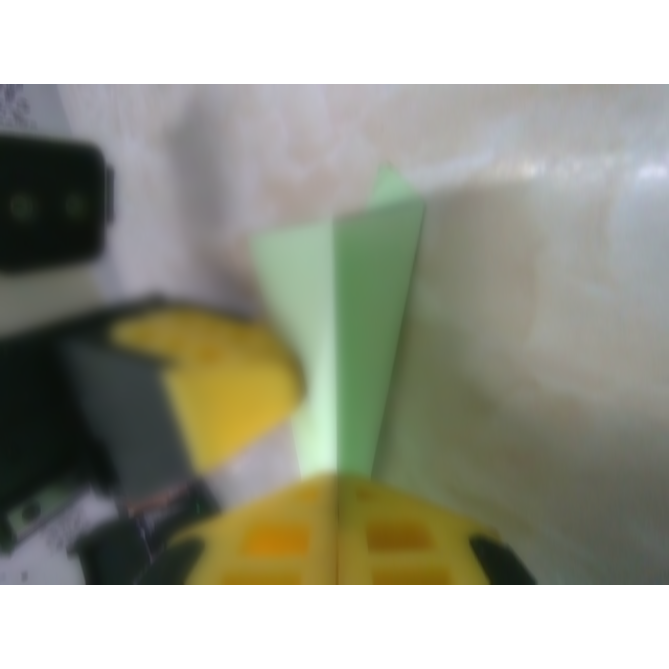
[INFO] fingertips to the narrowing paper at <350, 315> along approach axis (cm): 1.8
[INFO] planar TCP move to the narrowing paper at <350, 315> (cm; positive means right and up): 0.3, 3.7
